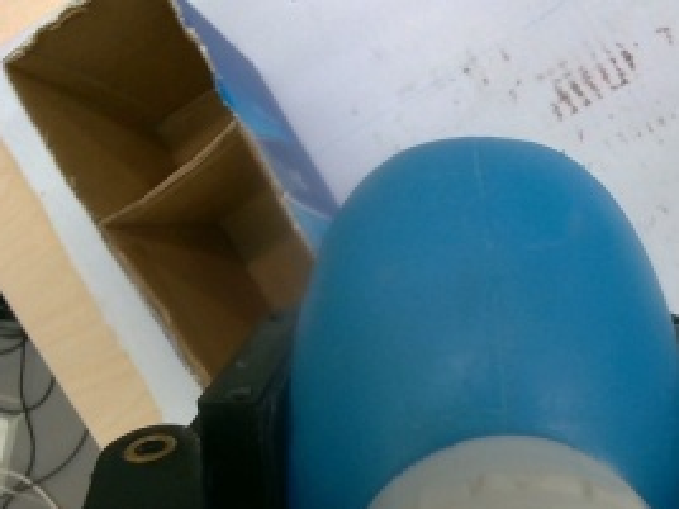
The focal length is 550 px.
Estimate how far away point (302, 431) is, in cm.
7.8
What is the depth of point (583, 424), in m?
0.069
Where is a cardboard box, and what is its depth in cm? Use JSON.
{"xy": [178, 257], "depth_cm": 36.6}
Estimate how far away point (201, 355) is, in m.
0.323
